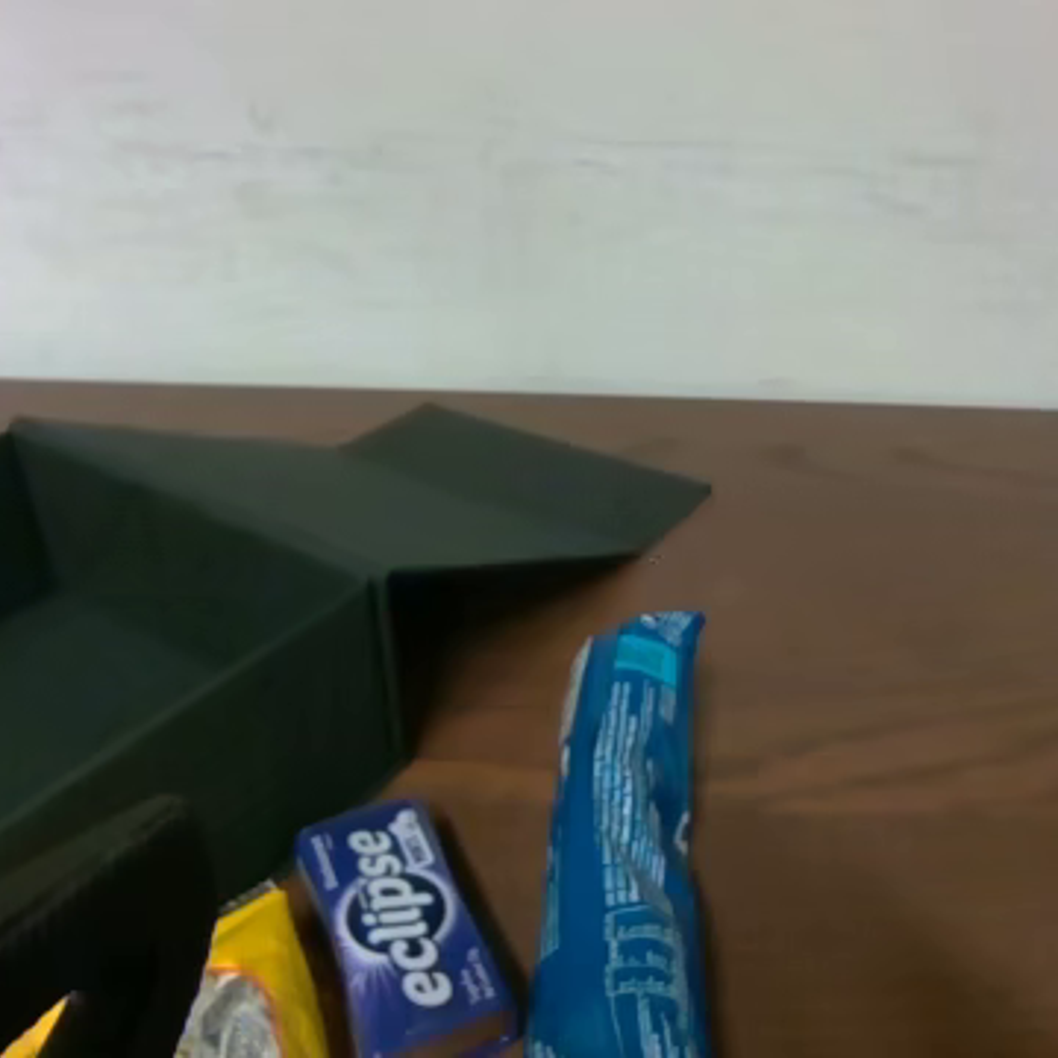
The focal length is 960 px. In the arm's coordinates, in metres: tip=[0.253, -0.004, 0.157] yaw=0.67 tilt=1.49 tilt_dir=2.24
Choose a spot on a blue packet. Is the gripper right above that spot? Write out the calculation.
Blue packet: pixel (621, 941)
Going straight down, the gripper lands: below the image
Gap right in the image ≈ -0.007 m
Gap up in the image ≈ 0.088 m
Image right, in the arm's axes = (cos(yaw), sin(yaw)) = (cos(0.67), sin(0.67)) = (0.784, 0.621)
Image up, in the arm's axes = (-sin(yaw), cos(yaw)) = (-0.621, 0.784)
Move = gap right × image right + gap up × image up = -0.007 × (0.784, 0.621) + 0.088 × (-0.621, 0.784) = (-0.060, 0.065) m
Goal = tip + move = (0.253, -0.004) + (-0.060, 0.065) = (0.193, 0.061) m
Distance to move = √((-0.060)² + 0.065²) = 0.088 m
Lined up (within 0.02 m)? 0.088 ≥ 0.02, so no
